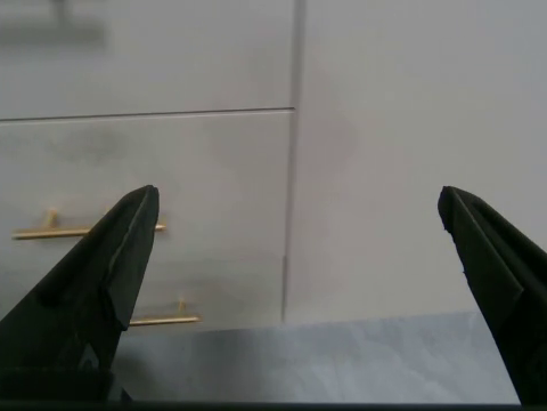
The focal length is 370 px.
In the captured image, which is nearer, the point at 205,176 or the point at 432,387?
the point at 205,176

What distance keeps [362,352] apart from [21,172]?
651 mm

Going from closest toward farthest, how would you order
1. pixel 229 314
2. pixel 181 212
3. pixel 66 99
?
pixel 66 99, pixel 181 212, pixel 229 314

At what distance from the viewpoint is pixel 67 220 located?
0.449 meters

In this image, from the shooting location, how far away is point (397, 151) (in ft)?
1.357

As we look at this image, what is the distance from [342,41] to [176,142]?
0.180 metres

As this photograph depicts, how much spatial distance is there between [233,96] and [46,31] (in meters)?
0.148

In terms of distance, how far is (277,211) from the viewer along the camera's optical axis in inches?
18.76

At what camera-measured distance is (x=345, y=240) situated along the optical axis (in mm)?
528

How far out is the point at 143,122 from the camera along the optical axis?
34.4 cm

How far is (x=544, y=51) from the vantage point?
329 millimetres

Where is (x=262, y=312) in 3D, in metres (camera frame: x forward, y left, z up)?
(0.666, 0.019, -0.191)

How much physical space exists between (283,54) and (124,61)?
12.8 centimetres

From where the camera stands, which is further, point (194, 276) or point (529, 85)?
point (194, 276)

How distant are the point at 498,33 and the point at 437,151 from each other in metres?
0.136

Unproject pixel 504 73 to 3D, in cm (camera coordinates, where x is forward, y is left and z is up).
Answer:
(34.4, -21.5, 12.3)

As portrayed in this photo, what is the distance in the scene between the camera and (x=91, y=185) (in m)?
0.404

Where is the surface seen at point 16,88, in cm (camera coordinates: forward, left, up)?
(30.4, 21.1, 9.6)

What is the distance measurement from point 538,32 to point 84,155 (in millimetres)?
428

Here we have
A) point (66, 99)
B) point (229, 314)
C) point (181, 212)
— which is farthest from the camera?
point (229, 314)

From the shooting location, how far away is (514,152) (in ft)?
1.400

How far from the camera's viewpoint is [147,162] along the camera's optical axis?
0.384 m

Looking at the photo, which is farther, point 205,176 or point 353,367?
point 353,367
